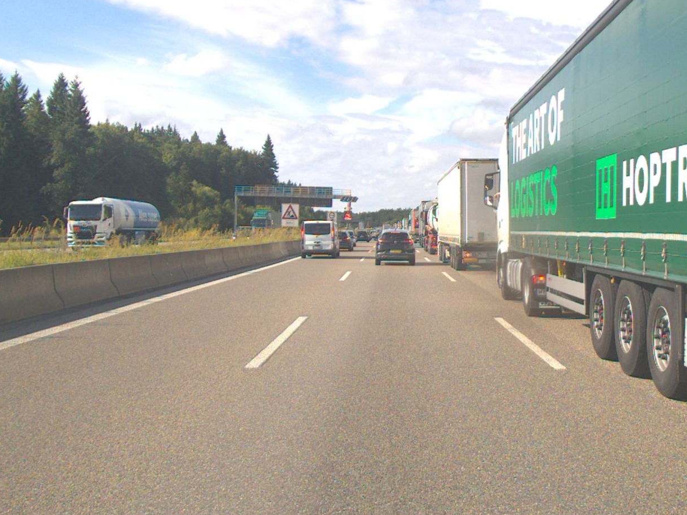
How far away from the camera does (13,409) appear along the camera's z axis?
8150 mm

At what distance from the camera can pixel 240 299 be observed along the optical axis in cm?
2034

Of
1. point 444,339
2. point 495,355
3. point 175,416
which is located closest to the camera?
point 175,416

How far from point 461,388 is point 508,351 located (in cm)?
294

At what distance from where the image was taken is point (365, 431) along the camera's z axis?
7.05 meters

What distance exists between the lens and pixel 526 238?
1682cm

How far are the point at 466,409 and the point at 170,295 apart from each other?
1474cm

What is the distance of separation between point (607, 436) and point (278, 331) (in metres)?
8.06

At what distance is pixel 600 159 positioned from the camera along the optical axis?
10749mm

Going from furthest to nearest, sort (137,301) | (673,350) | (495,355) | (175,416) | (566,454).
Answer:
(137,301) → (495,355) → (673,350) → (175,416) → (566,454)

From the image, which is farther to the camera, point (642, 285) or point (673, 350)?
point (642, 285)

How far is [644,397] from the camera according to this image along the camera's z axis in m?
8.32

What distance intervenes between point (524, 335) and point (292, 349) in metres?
3.67

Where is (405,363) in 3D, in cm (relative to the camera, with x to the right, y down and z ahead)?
(73, 119, 1066)

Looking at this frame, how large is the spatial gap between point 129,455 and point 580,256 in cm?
736

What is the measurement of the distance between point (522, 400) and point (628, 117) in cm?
321

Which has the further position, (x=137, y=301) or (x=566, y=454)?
(x=137, y=301)

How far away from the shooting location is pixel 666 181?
8111 millimetres

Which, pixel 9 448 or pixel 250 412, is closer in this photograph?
pixel 9 448

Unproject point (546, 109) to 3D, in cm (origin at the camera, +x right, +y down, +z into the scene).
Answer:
(330, -229, 1449)

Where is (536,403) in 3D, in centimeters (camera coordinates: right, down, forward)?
(174, 126, 811)

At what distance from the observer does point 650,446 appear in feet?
20.9

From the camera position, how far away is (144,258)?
2441 centimetres
